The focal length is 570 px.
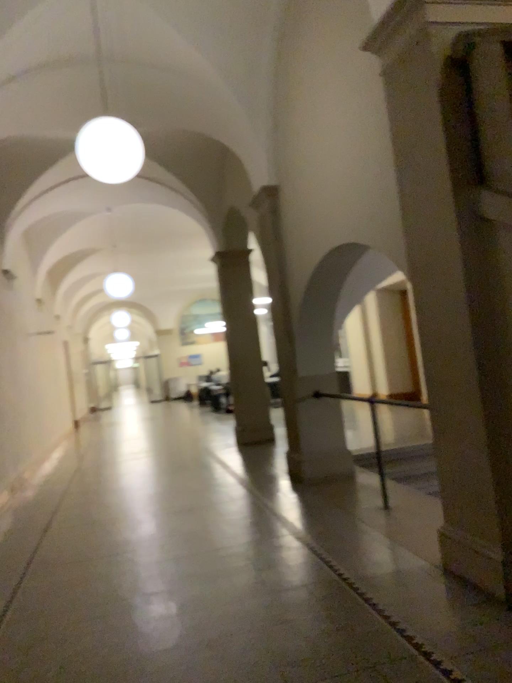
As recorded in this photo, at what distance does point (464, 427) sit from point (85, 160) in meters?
3.31

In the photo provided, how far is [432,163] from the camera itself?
3162 mm

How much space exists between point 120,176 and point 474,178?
9.00ft

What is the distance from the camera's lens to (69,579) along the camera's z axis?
4.04 meters

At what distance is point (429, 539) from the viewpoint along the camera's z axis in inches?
160

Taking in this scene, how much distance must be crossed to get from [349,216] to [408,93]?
54.9 inches

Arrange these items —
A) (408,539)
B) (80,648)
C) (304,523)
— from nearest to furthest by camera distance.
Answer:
(80,648), (408,539), (304,523)

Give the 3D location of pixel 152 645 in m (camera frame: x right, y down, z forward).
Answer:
(-0.53, 1.62, 2.97)

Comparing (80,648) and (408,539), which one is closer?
(80,648)

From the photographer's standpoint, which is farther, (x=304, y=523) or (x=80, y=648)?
(x=304, y=523)

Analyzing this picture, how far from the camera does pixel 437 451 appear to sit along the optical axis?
11.2 ft

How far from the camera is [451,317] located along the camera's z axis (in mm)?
3158

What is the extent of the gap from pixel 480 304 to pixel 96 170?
9.90ft

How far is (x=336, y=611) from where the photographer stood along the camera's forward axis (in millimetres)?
3098

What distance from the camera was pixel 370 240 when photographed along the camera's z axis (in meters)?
4.39

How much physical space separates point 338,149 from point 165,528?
11.6ft

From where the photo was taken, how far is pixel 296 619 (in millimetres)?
3064

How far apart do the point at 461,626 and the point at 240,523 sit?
95.8 inches

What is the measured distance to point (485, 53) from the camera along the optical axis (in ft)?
9.59

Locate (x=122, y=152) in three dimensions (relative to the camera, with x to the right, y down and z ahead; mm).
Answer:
(-1026, -1413, 4445)

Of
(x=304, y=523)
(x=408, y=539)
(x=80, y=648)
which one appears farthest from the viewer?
(x=304, y=523)

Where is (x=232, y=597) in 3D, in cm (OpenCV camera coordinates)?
(-14, 158, 343)
